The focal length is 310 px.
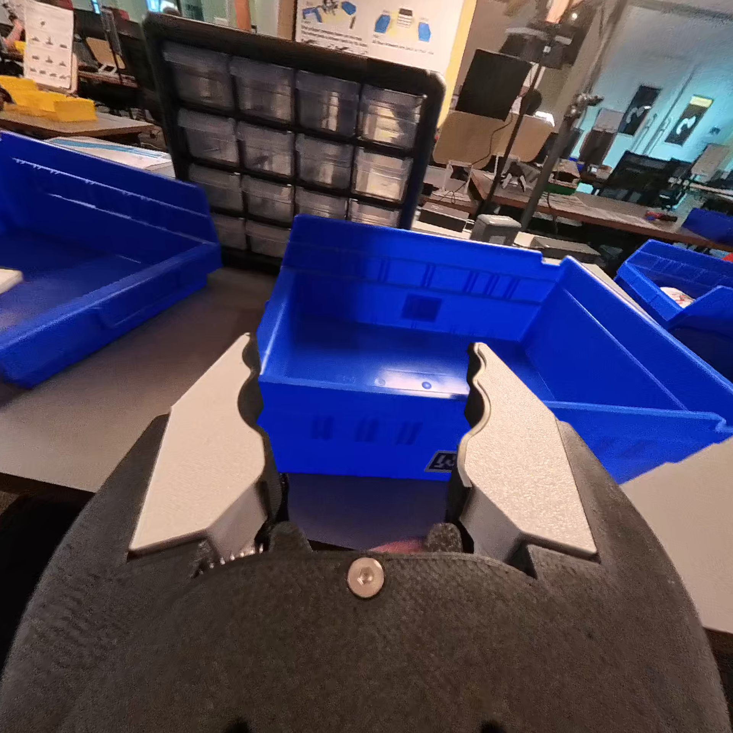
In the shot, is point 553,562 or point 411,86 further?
point 411,86

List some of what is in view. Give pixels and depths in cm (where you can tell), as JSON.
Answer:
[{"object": "wider blue bin", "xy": [99, 286]}, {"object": "grey table", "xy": [99, 416], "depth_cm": 21.6}]

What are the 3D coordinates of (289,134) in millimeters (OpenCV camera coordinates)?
(-76, -228, 303)

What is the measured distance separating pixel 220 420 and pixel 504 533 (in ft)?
0.24

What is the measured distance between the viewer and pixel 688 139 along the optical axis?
489.3cm

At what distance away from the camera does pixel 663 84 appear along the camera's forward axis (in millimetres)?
4801

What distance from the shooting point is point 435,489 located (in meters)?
0.22

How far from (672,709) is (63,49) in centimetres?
345.1

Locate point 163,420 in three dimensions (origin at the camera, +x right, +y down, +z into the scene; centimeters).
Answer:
(-5.6, 1.5, 8.5)

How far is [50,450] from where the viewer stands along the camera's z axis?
19.4cm

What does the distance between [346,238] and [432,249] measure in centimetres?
8.4

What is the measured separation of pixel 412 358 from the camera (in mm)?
315

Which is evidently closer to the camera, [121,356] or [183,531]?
[183,531]

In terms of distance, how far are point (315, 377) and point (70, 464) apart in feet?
0.55

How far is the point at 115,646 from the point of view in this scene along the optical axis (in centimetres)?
4.5

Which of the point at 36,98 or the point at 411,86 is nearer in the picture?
the point at 411,86

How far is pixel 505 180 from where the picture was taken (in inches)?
72.05

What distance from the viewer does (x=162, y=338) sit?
0.928 ft
